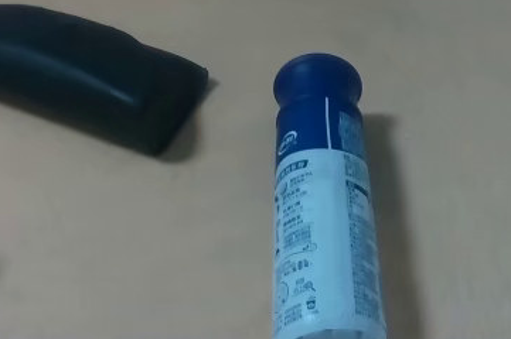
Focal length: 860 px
Q: The bottle is how far from the camera (cm)?
A: 36.5 cm.
Q: The label is how far from the camera (cm)?
A: 37.8 cm.
Q: Is the label's width bigger than 11 cm?
A: No.
